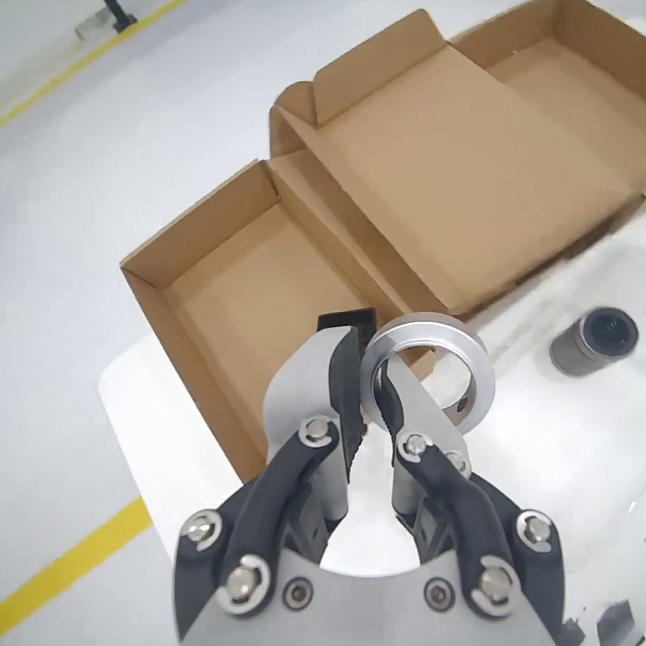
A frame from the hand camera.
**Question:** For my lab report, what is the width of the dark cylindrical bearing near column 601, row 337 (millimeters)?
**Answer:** about 48mm

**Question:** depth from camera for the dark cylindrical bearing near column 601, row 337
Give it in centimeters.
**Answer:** about 28.1cm

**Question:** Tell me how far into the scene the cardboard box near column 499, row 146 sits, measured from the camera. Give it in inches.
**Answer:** about 13.8in

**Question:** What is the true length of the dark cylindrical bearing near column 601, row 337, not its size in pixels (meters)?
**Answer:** about 0.078m

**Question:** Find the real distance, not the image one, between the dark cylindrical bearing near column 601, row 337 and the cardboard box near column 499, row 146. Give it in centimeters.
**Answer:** about 23.1cm

